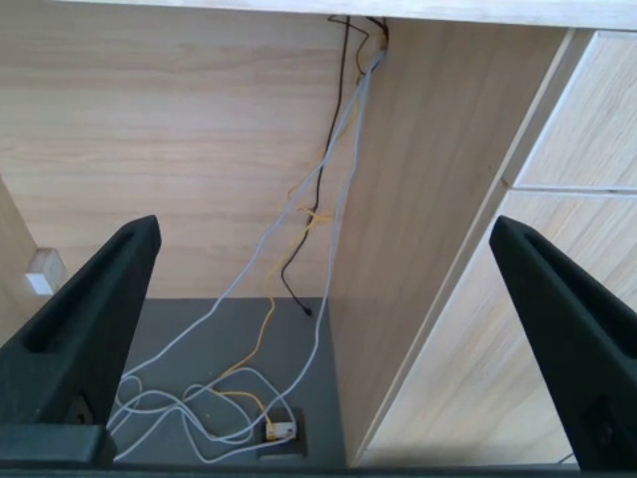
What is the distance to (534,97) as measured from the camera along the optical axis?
332 millimetres

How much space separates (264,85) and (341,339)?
585 mm

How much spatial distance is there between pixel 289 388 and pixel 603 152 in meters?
0.88

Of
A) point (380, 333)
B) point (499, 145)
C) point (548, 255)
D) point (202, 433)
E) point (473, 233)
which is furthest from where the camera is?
point (202, 433)

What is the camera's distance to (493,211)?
0.40 meters

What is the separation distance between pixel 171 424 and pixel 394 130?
80.6 cm

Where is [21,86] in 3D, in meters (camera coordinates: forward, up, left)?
(0.783, 0.270, 0.528)

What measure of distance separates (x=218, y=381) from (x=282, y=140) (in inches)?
23.32

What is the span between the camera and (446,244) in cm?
48.2

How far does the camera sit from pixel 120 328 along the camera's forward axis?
0.10 meters

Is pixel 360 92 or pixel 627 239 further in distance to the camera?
pixel 360 92

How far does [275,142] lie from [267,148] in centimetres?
2.0

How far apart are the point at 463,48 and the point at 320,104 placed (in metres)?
0.41

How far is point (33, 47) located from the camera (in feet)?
2.43

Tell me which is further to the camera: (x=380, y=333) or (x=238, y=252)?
(x=238, y=252)

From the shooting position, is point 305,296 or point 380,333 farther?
point 305,296

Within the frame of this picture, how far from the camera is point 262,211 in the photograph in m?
1.02

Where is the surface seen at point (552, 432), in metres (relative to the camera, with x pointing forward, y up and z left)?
(0.817, -0.345, -0.416)

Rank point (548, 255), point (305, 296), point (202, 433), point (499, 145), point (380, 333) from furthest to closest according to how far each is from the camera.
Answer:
point (305, 296) > point (202, 433) > point (380, 333) > point (499, 145) > point (548, 255)

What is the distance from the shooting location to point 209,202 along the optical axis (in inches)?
39.18

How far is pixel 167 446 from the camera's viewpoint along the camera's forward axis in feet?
3.21

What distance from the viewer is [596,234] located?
1.386 feet

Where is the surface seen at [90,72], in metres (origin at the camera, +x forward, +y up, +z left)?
(0.776, 0.291, 0.399)
